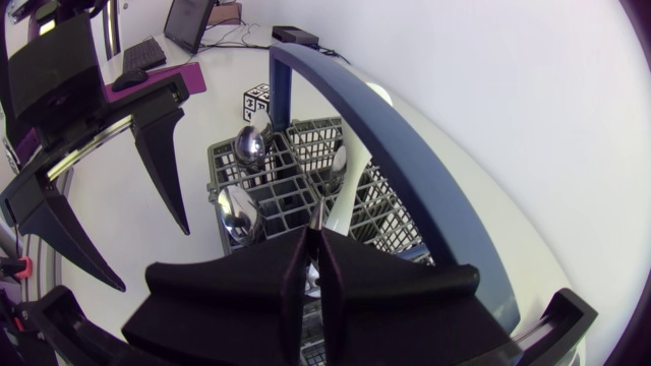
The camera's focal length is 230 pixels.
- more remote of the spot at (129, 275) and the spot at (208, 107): the spot at (208, 107)
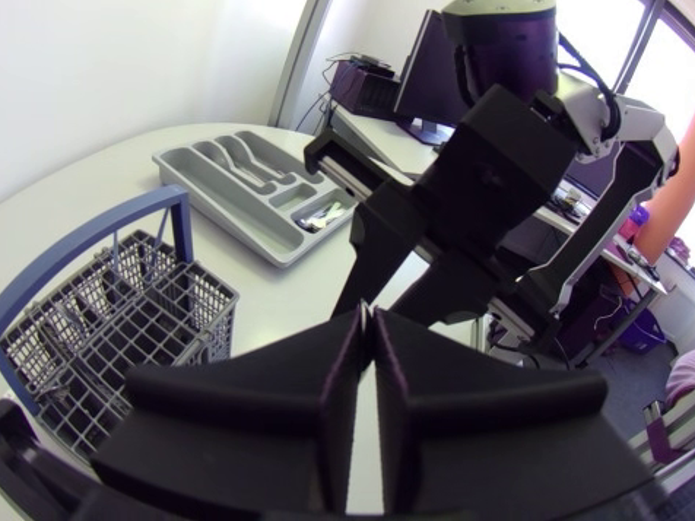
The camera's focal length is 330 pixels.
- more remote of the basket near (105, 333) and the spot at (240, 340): the spot at (240, 340)
